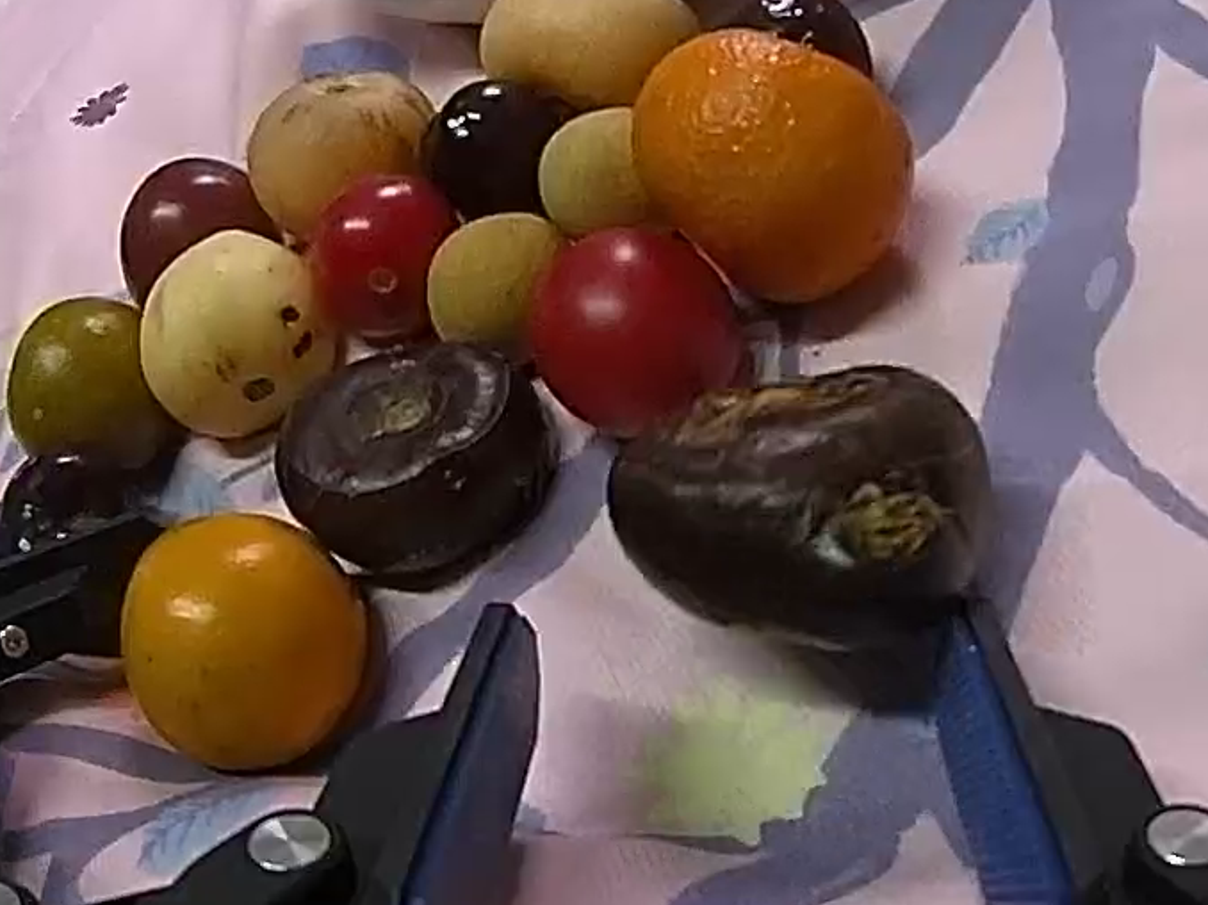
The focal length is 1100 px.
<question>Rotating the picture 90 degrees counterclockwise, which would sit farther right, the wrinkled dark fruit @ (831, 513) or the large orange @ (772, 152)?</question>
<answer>the wrinkled dark fruit</answer>
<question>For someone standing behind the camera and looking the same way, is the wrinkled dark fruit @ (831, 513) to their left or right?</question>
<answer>right</answer>
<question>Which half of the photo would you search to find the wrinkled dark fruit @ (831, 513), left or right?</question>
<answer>right</answer>
